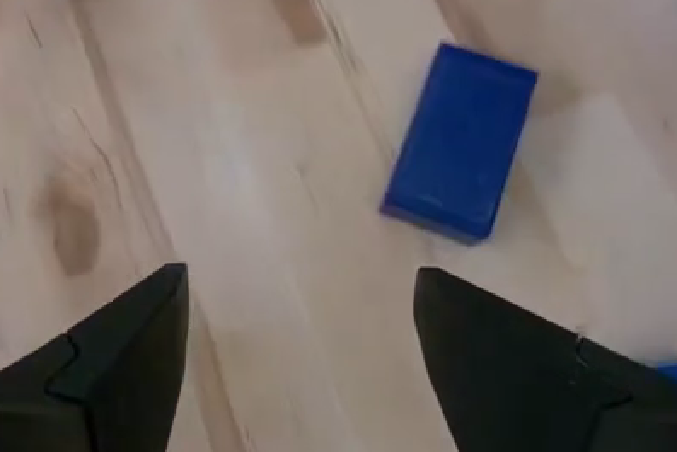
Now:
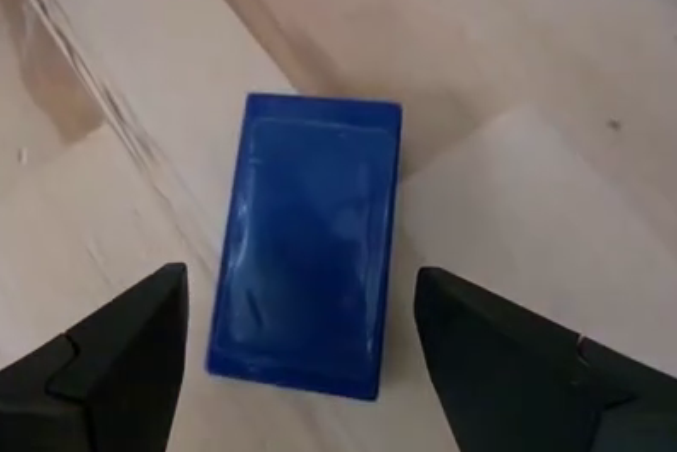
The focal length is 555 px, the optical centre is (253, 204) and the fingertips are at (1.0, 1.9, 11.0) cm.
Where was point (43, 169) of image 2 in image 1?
[277, 59]
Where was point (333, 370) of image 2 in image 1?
[469, 217]
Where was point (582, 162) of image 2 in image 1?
[641, 141]
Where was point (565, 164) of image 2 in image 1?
[630, 139]
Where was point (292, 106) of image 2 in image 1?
[468, 53]
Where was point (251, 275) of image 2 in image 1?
[418, 162]
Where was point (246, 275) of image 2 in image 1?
[415, 161]
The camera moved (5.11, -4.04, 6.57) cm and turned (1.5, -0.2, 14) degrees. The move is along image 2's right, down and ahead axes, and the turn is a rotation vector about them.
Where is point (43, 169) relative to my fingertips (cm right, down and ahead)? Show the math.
Same point in image 1: (277, 59)
Lens distortion: small
Corrected for the turn = (277, 59) rotated by (-1.5, 0.2, -14) degrees = (245, 73)
Shift in x = 245 - 43 = 202 px
Pixels from centre = 245 - 253 = -8 px
Depth = (focal length * move right - pixels from centre * move ahead) / shift = (555 * 5.11 - (-8) * 6.57) / 202 = (2836.05 - (-52.56)) / 202 = 2888.61 / 202 = 14.3 cm
Right of the camera = (x - centre x) * depth / focal length = (43 - 253) * 14.3 / 555 = -5.4 cm
Down from the camera = (y - centre y) * depth / focal length = (169 - 204) * 14.3 / 555 = -0.9 cm
Offset = (right, down, depth) - fingertips = (-5.4, -0.9, 14.3) - (1.0, 1.9, 11.0) = (-6.4, -2.8, 3.3) cm
Between the fingers? no
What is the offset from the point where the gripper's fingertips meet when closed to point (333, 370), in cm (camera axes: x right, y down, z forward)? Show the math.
Same point in image 1: (469, 217)
Lens distortion: small
Corrected for the turn = (469, 217) rotated by (-1.5, 0.2, -14) degrees = (470, 178)
Shift in y = 178 - 370 = -192 px
Pixels from centre = 178 - 204 = -26 px
Depth = (focal length * move down - pixels from centre * move ahead) / shift = (555 * (-4.04) - (-26) * 6.57) / (-192) = (-2242.2 - (-170.82)) / (-192) = -2071.38 / (-192) = 10.8 cm
Right of the camera = (x - centre x) * depth / focal length = (333 - 253) * 10.8 / 555 = 1.6 cm
Down from the camera = (y - centre y) * depth / focal length = (370 - 204) * 10.8 / 555 = 3.2 cm
Offset = (right, down, depth) - fingertips = (1.6, 3.2, 10.8) - (1.0, 1.9, 11.0) = (0.6, 1.3, -0.2) cm
Between the fingers? maybe
